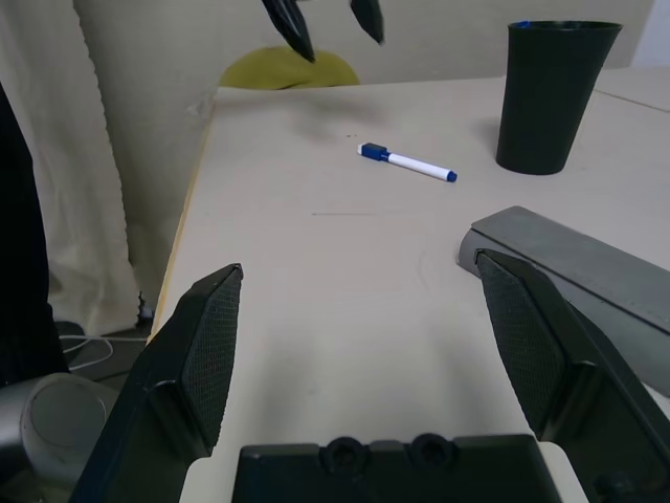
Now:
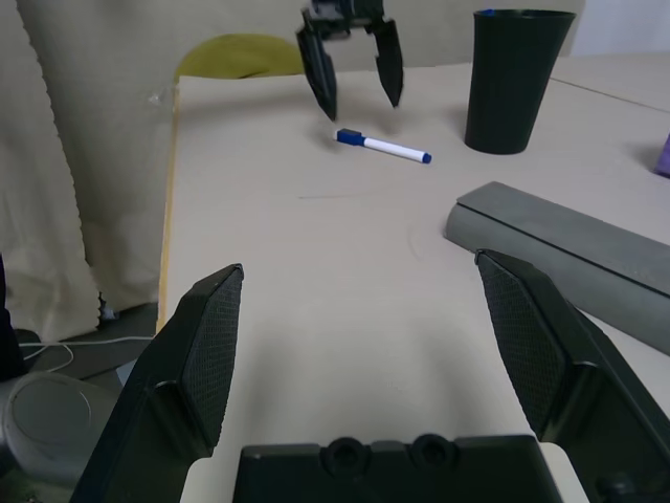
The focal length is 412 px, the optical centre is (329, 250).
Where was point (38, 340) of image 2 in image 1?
[82, 333]
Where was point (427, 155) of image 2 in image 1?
[452, 173]
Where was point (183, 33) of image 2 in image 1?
[229, 44]
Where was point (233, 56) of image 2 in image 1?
[275, 66]
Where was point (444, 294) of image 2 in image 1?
[448, 328]
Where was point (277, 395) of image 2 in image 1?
[254, 427]
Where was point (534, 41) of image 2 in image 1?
[572, 55]
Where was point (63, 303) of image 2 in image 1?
[106, 300]
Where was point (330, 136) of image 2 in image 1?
[354, 150]
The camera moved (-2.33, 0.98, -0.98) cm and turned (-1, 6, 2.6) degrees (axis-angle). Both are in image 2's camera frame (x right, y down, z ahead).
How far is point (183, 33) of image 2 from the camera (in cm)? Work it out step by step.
In image 1: (229, 44)
Lens distortion: small
Without the rotation = (229, 44) rotated by (1, -6, -2.6) degrees = (171, 34)
Disparity in x = 171 - 183 = -12 px
Pixels from centre = 171 - 329 = -158 px
Depth = (focal length · move right - pixels from centre · move ahead) / disparity = (412 · (-2.33) - (-158) · (-0.98)) / (-12) = (-959.96 - 154.84) / (-12) = -1114.8 / (-12) = 92.9 cm
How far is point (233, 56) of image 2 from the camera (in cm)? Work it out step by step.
In image 1: (275, 66)
Lens distortion: small
Without the rotation = (275, 66) rotated by (1, -6, -2.6) degrees = (221, 57)
Disparity in x = 221 - 233 = -12 px
Pixels from centre = 221 - 329 = -108 px
Depth = (focal length · move right - pixels from centre · move ahead) / disparity = (412 · (-2.33) - (-108) · (-0.98)) / (-12) = (-959.96 - 105.84) / (-12) = -1065.8 / (-12) = 88.8 cm
